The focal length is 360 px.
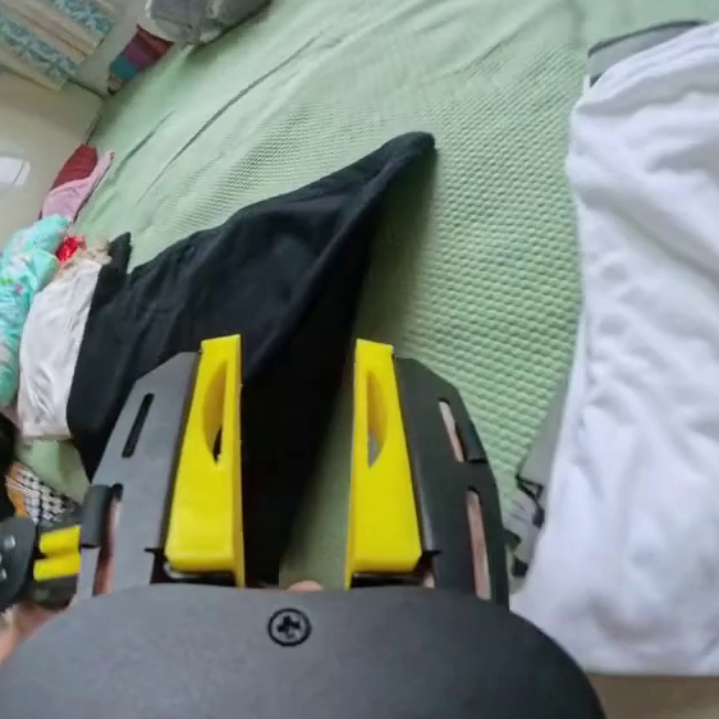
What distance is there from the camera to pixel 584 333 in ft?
0.590

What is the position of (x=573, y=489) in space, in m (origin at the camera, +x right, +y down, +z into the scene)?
(0.098, 0.057, 0.141)

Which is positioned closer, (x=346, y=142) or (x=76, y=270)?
(x=346, y=142)

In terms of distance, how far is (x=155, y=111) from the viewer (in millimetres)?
775

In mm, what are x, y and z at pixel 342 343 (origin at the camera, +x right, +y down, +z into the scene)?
(-14, -13, 286)

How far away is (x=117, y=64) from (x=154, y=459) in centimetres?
187.4

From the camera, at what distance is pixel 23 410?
0.492 metres

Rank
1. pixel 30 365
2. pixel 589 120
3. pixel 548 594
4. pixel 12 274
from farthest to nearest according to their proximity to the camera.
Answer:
pixel 12 274
pixel 30 365
pixel 589 120
pixel 548 594

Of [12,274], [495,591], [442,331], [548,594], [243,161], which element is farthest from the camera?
[12,274]

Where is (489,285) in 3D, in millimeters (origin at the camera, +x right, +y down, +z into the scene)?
(92, -51, 241)

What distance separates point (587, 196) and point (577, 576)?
189 mm

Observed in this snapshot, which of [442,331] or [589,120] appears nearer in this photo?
[589,120]

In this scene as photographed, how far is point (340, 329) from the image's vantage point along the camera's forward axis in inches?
11.36

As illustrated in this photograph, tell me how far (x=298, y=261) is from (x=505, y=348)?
0.674 ft

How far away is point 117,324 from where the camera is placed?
0.486m

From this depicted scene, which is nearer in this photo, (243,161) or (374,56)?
(374,56)

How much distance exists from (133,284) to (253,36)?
675 mm

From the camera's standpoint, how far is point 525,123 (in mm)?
246

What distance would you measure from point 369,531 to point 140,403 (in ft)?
0.211

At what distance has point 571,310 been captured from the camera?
0.212 m

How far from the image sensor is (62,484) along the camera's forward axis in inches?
22.87

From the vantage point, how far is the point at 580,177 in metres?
0.171

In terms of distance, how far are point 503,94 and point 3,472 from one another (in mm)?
1349
